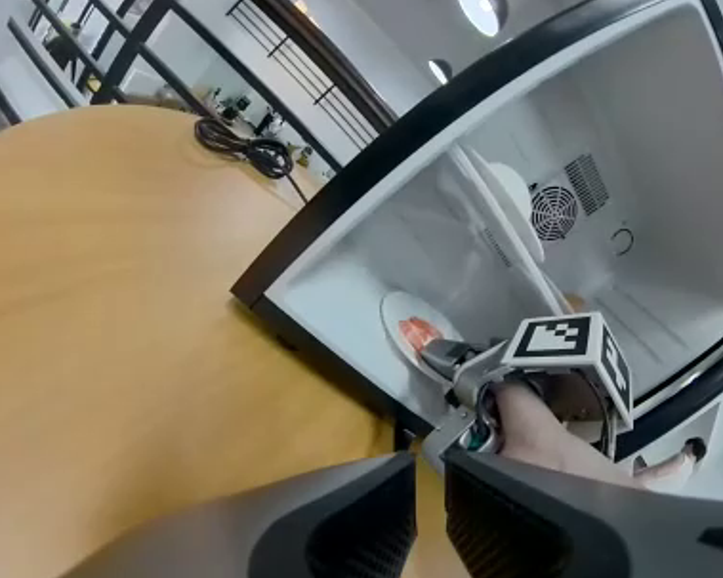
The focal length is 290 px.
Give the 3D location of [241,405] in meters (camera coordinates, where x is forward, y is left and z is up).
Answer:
(0.206, 0.092, -0.084)

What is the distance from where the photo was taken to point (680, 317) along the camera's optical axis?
236 millimetres

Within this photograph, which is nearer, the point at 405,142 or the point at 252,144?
the point at 405,142

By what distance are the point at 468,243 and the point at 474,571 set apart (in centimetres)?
38.8

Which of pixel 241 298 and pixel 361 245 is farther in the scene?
pixel 361 245

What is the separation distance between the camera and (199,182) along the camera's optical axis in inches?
12.73

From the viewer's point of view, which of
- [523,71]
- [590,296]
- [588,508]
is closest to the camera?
[588,508]

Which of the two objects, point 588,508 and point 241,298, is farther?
point 241,298

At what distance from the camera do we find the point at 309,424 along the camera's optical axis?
0.781ft

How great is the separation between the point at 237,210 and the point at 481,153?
31.3 centimetres

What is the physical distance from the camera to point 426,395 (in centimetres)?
30.0

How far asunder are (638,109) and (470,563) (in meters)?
0.421

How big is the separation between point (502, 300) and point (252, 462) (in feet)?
1.343

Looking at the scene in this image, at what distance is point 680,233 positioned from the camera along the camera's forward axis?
237 mm

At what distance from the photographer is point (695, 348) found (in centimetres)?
20.0

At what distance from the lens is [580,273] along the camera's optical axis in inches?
15.08

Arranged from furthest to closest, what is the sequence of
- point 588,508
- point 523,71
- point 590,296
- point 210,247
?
point 590,296 > point 210,247 > point 523,71 > point 588,508

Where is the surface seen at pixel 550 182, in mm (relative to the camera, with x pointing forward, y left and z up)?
(333, -252, 156)

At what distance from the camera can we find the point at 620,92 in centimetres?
20.8

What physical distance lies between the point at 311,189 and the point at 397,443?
1.565 ft

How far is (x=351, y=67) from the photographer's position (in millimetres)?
725

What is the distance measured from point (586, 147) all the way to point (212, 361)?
49.5cm

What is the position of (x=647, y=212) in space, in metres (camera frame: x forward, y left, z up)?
(0.289, -0.406, 0.126)
